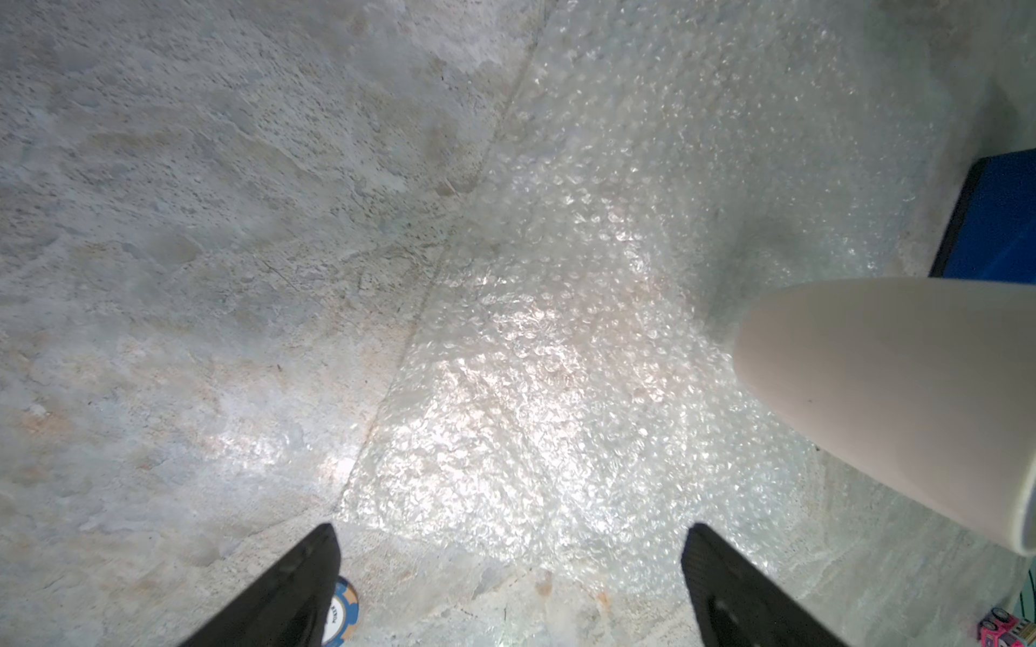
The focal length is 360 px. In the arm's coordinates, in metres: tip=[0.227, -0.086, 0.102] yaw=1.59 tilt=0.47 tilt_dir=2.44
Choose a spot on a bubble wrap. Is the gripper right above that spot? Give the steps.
Bubble wrap: pixel (707, 163)
Spot straight below the gripper: (451, 413)
Error right in the picture ~ 0.158 m
Error up in the picture ~ 0.129 m
Picture right, in the arm's axes = (cos(yaw), sin(yaw)) = (cos(1.59), sin(1.59)) = (-0.019, 1.000)
Picture up, in the arm's axes = (-sin(yaw), cos(yaw)) = (-1.000, -0.019)
Move = error right * picture right + error up * picture up = 0.158 * (-0.019, 1.000) + 0.129 * (-1.000, -0.019) = (-0.132, 0.156) m
Goal = tip + move = (0.227, -0.086) + (-0.132, 0.156) = (0.095, 0.070) m
Distance to move = sqrt((-0.132)**2 + 0.156**2) = 0.204 m
Lined up (within 0.02 m)? 0.204 >= 0.02, so no
